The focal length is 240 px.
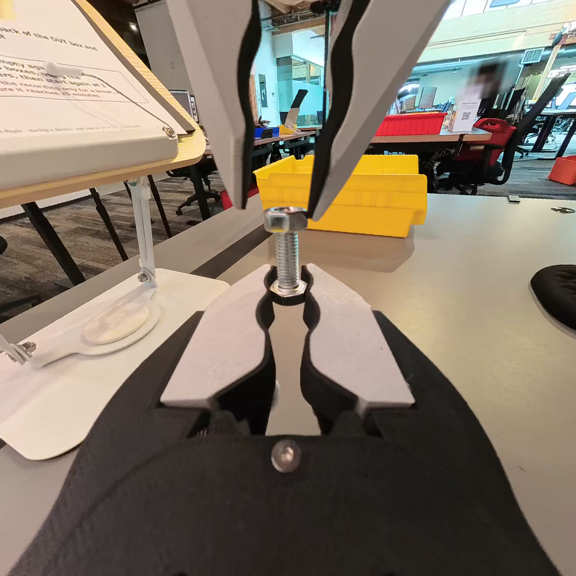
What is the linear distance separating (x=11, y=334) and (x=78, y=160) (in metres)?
0.243

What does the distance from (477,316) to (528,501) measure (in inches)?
6.45

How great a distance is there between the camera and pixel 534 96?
4.268 meters

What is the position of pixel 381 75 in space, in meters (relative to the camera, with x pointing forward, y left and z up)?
(0.065, -0.025, 0.058)

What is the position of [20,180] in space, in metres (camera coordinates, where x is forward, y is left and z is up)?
(0.145, 0.160, 0.064)

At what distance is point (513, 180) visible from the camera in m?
3.470

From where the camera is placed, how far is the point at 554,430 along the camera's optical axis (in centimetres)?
16.3

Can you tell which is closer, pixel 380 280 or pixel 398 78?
pixel 398 78

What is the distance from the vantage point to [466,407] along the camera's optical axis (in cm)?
6.1

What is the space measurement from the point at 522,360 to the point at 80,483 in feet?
0.962

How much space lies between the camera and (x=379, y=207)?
39.5 cm

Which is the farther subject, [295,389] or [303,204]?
[303,204]

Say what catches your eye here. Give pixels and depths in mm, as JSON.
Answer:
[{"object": "tilted instruction board", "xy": [78, 109], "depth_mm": 190}, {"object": "silver bolt", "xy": [288, 258], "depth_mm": 102}, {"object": "silver hex nut", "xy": [285, 219], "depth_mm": 91}, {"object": "grey table", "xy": [436, 311], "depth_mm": 264}, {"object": "yellow bin", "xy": [358, 199], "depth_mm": 398}]

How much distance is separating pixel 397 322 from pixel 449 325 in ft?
0.165

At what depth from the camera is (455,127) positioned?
59.20 inches

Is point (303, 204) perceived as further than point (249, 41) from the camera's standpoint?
Yes

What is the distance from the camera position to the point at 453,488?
4.5cm

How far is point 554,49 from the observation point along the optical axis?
4336 millimetres
